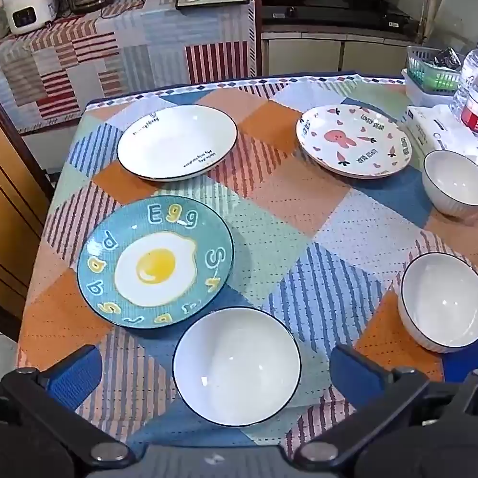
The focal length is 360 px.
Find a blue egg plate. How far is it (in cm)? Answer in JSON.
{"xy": [155, 268], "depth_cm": 45.2}
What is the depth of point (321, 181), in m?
0.519
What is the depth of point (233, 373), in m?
0.368
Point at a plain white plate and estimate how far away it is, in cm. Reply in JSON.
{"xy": [176, 142], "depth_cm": 60.4}
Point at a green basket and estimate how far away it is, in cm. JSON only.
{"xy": [430, 72], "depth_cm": 52.6}
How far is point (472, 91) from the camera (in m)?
0.448
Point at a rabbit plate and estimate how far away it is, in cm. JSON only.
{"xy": [354, 140], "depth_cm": 55.7}
